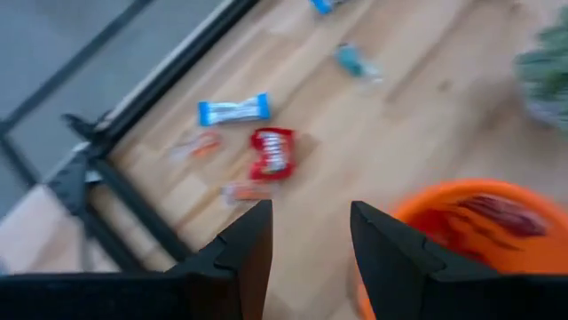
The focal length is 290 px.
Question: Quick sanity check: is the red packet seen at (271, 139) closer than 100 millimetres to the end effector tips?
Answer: nope

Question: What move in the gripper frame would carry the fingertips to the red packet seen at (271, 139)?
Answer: 29 millimetres left, 35 millimetres down, 233 millimetres forward

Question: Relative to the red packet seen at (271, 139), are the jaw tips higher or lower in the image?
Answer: lower

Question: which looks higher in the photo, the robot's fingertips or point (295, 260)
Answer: the robot's fingertips

